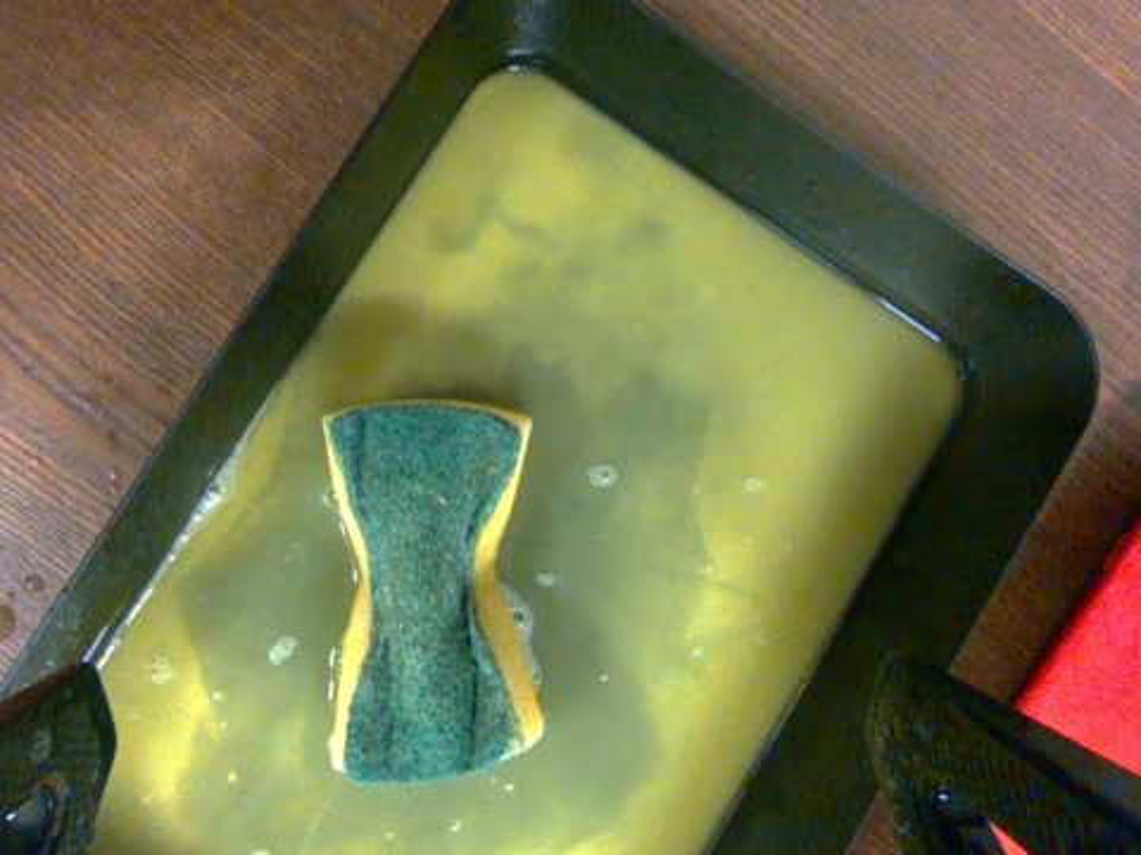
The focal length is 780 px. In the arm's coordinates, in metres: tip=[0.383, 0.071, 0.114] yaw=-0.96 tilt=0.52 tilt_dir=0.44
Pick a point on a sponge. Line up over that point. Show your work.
Sponge: pixel (438, 713)
Going straight down, the gripper lands at: (456, 590)
Offset right in the image ≈ -0.004 m
Offset up in the image ≈ -0.028 m
Image right, in the arm's axes = (cos(yaw), sin(yaw)) = (cos(-0.96), sin(-0.96)) = (0.574, -0.819)
Image up, in the arm's axes = (-sin(yaw), cos(yaw)) = (0.819, 0.574)
Move = offset right × image right + offset up × image up = -0.004 × (0.574, -0.819) + (-0.028) × (0.819, 0.574) = (-0.025, -0.013) m
Goal = tip + move = (0.383, 0.071) + (-0.025, -0.013) = (0.358, 0.058) m
Length of the move = √((-0.025)² + (-0.013)²) = 0.028 m
Already lined up (within 0.02 m)? 0.028 ≥ 0.02, so no
